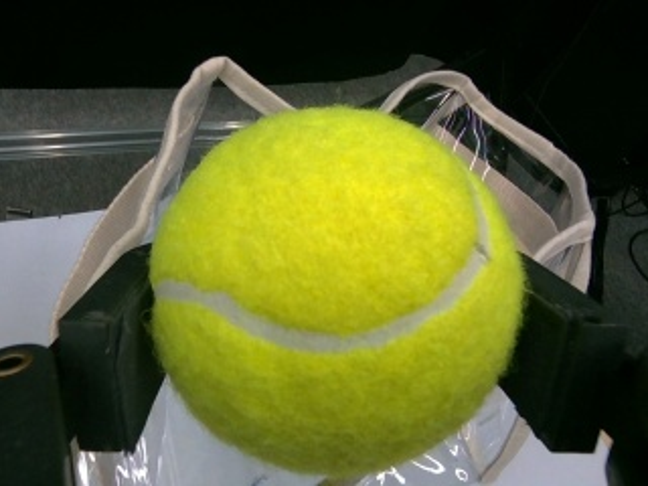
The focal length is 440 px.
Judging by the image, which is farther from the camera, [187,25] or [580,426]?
[187,25]

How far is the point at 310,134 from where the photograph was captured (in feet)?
0.22

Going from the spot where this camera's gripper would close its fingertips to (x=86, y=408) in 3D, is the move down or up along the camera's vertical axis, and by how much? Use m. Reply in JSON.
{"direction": "down", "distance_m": 0.020}

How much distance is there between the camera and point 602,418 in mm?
75

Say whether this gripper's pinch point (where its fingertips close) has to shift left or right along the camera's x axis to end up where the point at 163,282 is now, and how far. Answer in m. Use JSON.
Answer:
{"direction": "left", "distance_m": 0.024}

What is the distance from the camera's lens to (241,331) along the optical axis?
0.199 ft

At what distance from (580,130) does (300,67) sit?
87.7cm

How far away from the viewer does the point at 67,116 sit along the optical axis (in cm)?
114.2

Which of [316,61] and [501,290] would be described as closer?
[501,290]

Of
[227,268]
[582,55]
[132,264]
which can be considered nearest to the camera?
[227,268]

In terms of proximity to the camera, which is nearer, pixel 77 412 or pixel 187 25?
pixel 77 412

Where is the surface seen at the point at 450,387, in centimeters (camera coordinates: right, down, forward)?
(1.8, 2.1, 6.4)

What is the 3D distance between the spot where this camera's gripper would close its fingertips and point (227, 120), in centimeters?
120.2

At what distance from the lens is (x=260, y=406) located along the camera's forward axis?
0.06 metres

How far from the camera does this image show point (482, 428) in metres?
0.34

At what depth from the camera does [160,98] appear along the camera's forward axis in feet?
4.12

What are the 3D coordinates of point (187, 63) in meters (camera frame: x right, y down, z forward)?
(-0.369, -0.484, 1.153)

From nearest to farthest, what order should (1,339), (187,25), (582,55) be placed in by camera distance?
(1,339), (187,25), (582,55)

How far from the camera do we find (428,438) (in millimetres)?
67

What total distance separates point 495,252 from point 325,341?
0.096 feet

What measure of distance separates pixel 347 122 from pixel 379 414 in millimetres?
44

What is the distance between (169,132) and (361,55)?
1.27m

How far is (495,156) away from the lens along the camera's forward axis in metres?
0.33

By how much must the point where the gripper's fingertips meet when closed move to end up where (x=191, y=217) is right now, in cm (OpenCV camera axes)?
(-1.9, -1.0, -4.6)

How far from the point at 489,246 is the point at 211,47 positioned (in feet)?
4.02

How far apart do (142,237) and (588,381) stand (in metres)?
0.10

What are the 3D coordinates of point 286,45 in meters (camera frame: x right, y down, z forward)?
(-0.104, -0.539, 1.193)
